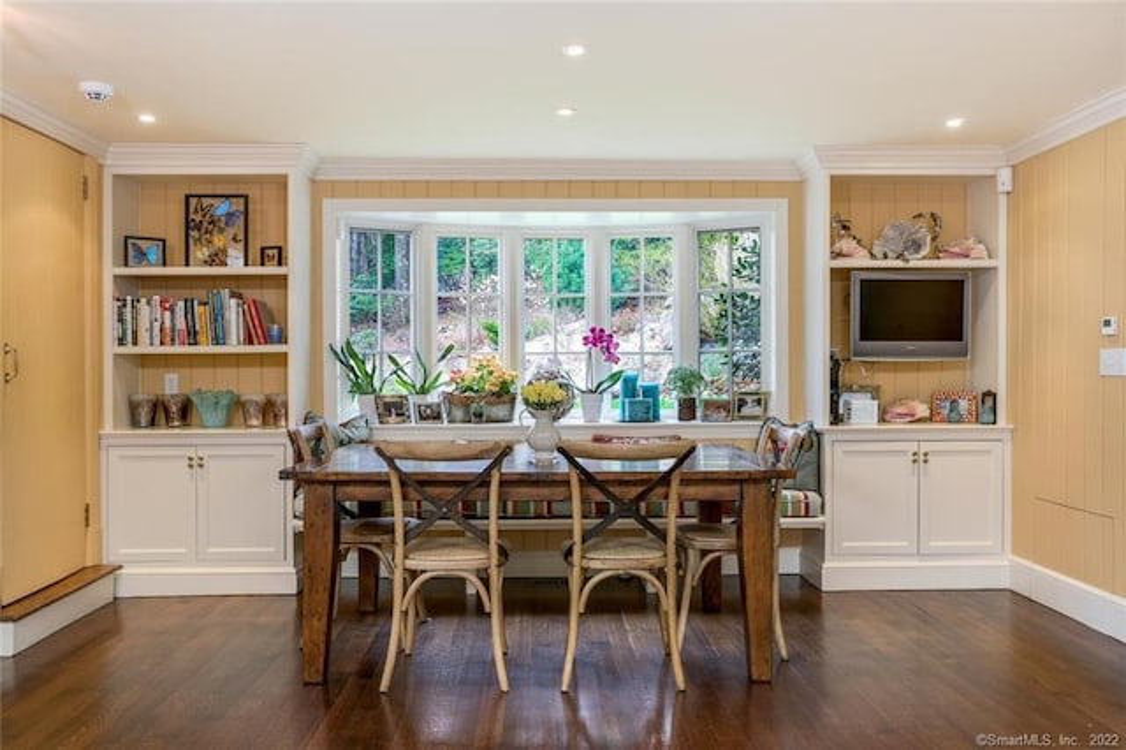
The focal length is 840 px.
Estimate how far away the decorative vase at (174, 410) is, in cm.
457.0
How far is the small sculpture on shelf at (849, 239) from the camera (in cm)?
467.2
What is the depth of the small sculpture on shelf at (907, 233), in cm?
464.8
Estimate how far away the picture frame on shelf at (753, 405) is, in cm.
498.8
